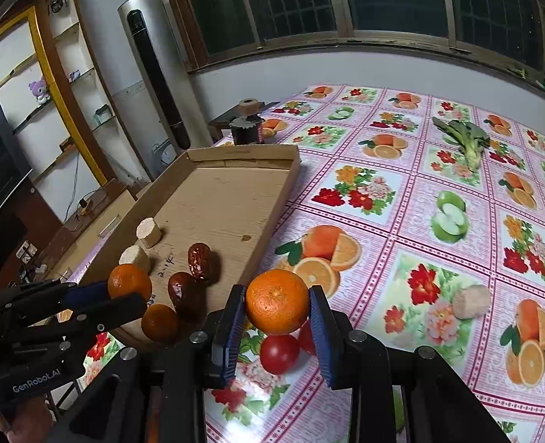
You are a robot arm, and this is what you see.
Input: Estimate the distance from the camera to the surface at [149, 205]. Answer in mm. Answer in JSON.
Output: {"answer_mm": 328}
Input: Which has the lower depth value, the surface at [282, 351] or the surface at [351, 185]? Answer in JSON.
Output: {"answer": "surface at [282, 351]"}
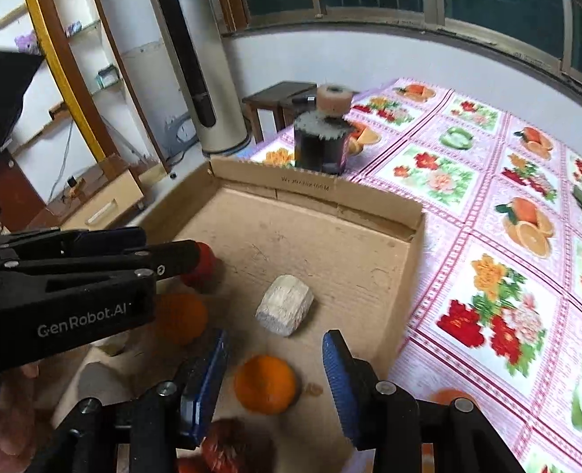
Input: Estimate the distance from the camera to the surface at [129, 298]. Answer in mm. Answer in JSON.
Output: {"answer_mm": 79}
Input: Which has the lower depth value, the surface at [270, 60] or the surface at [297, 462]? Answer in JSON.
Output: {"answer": "surface at [297, 462]"}
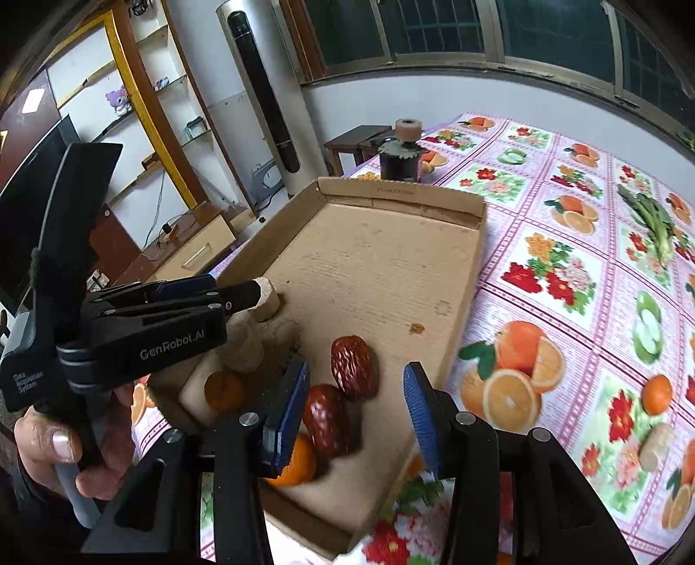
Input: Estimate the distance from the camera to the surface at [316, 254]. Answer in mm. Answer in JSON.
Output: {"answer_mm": 272}
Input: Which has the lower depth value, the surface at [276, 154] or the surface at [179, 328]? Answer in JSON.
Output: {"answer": "surface at [179, 328]"}
